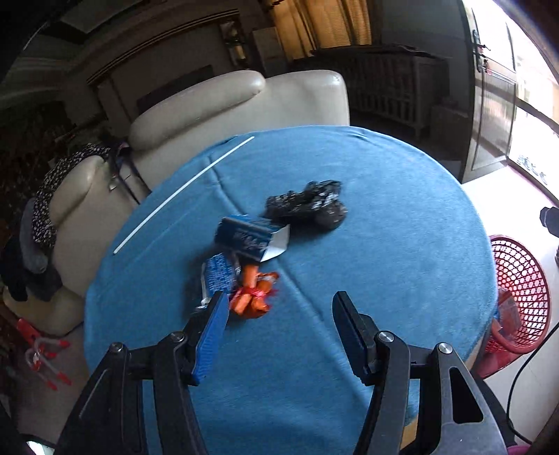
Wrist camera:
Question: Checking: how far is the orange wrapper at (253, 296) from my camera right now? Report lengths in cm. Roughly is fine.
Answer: Roughly 25 cm.

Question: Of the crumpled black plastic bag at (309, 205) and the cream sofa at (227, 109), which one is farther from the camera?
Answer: The cream sofa is deeper.

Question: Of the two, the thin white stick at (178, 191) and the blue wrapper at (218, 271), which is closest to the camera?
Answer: Should be the blue wrapper.

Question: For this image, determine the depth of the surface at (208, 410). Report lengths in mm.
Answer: I'd say 178 mm.

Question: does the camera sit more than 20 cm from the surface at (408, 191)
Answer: yes

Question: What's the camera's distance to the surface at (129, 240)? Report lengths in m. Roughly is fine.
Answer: The depth is 0.46 m.

